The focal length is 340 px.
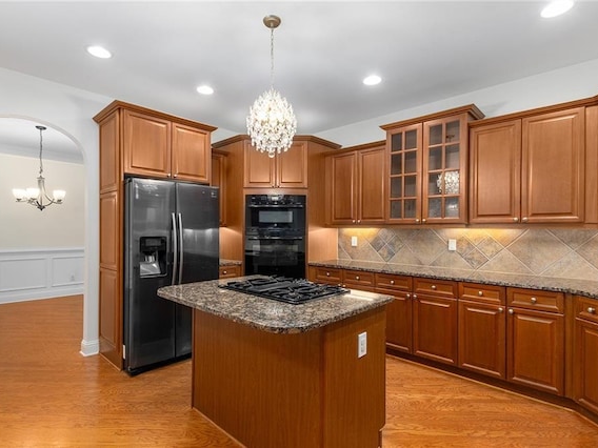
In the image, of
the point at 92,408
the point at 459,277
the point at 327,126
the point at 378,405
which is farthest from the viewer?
the point at 327,126

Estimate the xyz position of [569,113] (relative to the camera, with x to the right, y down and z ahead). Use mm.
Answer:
(2176, -898, 2818)

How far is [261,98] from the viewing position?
2.41m

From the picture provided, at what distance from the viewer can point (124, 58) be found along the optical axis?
2792mm

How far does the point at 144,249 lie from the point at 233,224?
1.43m

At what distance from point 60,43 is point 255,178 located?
7.55 ft

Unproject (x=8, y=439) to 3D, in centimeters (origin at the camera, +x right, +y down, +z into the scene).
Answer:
(-185, 137, 207)

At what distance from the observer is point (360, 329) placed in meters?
1.89

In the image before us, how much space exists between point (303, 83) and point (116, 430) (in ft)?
10.8

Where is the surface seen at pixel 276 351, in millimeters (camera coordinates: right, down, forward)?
(-128, 710, 1868)

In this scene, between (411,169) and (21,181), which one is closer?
(411,169)

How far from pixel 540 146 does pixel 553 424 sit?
2.13 metres

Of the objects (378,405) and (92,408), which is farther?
(92,408)

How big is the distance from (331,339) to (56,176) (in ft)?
21.8

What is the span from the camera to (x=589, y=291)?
2.42 m

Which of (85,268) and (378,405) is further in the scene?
(85,268)

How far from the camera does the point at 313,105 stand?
13.0 ft

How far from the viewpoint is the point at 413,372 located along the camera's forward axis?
3210mm

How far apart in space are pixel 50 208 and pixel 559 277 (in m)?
7.59

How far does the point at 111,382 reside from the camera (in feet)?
9.43

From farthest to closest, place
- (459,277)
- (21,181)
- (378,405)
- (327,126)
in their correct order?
(21,181)
(327,126)
(459,277)
(378,405)

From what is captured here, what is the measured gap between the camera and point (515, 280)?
2.91 meters

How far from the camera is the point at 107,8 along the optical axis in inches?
85.6
